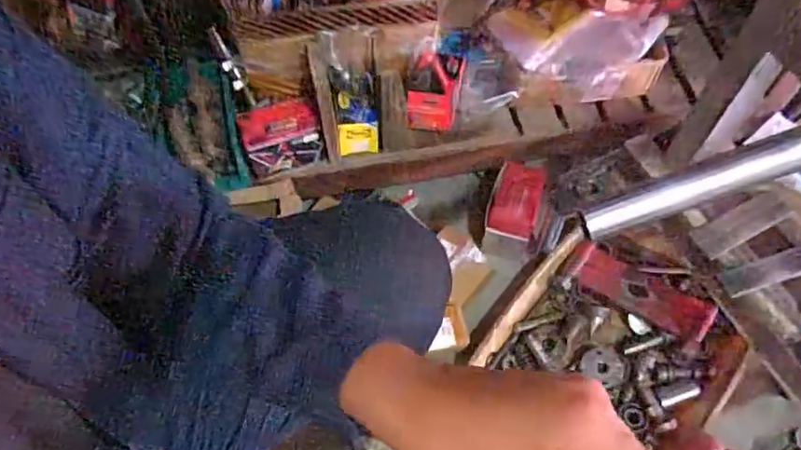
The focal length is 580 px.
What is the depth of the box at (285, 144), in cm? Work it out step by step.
Opposite edges: (242, 148), (319, 124)
Physical size ~ 10.7 cm
Apparent size = sqrt((319 - 242)**2 + (148 - 124)**2) = 81 px
Depth = focal length * physical size / apparent size = 580 * 10.7 / 81 = 76.6 cm
